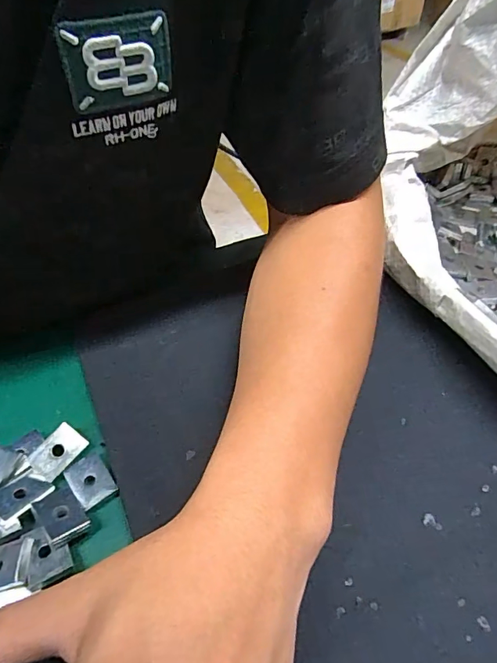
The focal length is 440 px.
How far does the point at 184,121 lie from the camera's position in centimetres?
22.0

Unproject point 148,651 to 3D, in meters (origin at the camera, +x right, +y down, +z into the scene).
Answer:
(-0.030, 0.097, 0.133)

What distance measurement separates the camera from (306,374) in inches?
8.00

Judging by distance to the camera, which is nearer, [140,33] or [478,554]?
[140,33]

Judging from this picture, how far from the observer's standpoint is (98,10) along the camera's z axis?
164mm

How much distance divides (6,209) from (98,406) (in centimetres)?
12.1

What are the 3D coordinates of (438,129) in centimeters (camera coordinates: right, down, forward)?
(15.1, -16.0, 34.6)

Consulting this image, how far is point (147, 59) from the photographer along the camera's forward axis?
0.183 meters

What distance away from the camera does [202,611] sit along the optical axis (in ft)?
0.471

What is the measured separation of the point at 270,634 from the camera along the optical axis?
15.2 cm

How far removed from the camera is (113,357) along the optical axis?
0.948 ft

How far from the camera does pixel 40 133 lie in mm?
186

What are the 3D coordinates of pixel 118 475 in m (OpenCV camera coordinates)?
(-0.070, 0.077, 0.235)

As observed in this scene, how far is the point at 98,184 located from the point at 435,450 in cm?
22.4

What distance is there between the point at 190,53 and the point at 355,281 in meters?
0.135

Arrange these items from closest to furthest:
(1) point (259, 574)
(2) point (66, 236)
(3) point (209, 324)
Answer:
(1) point (259, 574) → (2) point (66, 236) → (3) point (209, 324)

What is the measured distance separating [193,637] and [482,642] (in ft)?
0.415

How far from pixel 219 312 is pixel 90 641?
0.204 m

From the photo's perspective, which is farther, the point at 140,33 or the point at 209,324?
the point at 209,324

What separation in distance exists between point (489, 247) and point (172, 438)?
276 mm

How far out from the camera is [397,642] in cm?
18.2

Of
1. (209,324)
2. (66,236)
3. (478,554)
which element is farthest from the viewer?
(209,324)

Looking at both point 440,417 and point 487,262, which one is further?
point 487,262
